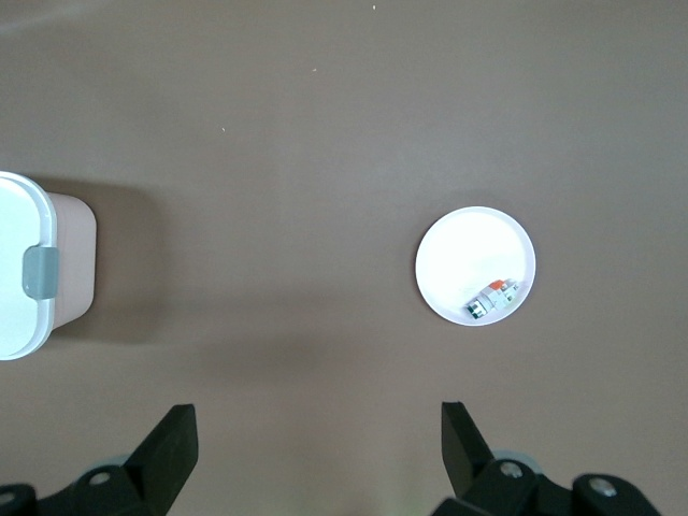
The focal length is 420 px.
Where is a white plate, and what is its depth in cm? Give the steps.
Position in the image: (476, 246)
Opposite edges: (475, 206), (475, 325)
Size in the image = 325 - 206 = 119 px
Actual size ~ 18.3 cm
Depth = focal length * actual size / size in the image = 420 * 18.3 / 119 = 64.6 cm
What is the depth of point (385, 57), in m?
0.63
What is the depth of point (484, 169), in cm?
64.1
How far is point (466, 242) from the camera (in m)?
0.65
